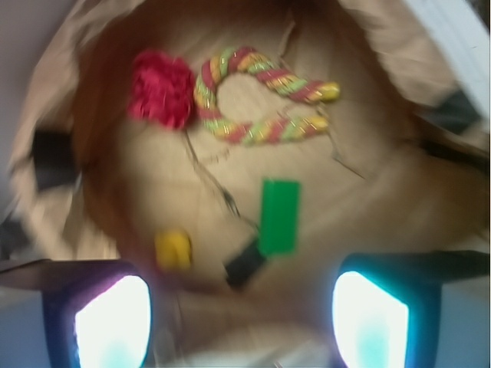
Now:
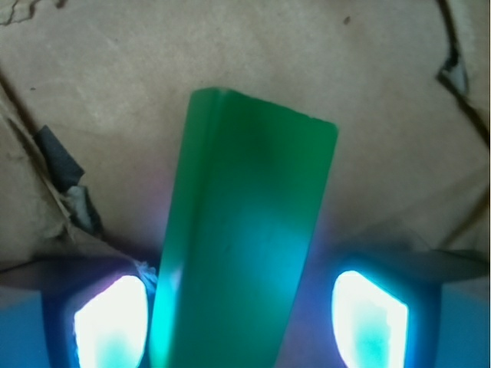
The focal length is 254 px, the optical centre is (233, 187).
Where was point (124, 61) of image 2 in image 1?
[241, 169]
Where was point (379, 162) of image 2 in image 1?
[317, 185]
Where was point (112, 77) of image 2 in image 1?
[238, 173]
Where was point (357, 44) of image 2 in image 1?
[303, 154]
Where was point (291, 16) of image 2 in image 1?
[283, 151]
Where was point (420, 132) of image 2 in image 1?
[329, 174]
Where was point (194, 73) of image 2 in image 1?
[259, 169]
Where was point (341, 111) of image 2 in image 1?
[302, 173]
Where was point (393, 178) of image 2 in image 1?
[324, 189]
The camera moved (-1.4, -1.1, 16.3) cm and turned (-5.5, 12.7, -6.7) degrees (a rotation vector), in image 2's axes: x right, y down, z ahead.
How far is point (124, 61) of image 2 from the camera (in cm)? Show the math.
Same point in image 1: (241, 169)
Lens distortion: small
Without the rotation = (241, 169) rotated by (5.5, -12.7, 6.7) degrees = (188, 141)
Shift in y = 141 - 61 = 80 px
Pixels from centre = 141 - 187 = -46 px
Depth = (focal length * move down - pixels from centre * move ahead) / shift = (254 * (-1.1) - (-46) * 16.3) / 80 = (-279.4 - (-749.8)) / 80 = 470.4 / 80 = 5.9 cm
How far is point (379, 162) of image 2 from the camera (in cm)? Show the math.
Same point in image 1: (317, 185)
Lens distortion: small
Without the rotation = (317, 185) rotated by (5.5, -12.7, 6.7) degrees = (259, 167)
Shift in x = 259 - 379 = -120 px
Pixels from centre = 259 - 233 = 26 px
Depth = (focal length * move right - pixels from centre * move ahead) / shift = (254 * (-1.4) - 26 * 16.3) / (-120) = (-355.6 - 423.8) / (-120) = -779.4 / (-120) = 6.5 cm
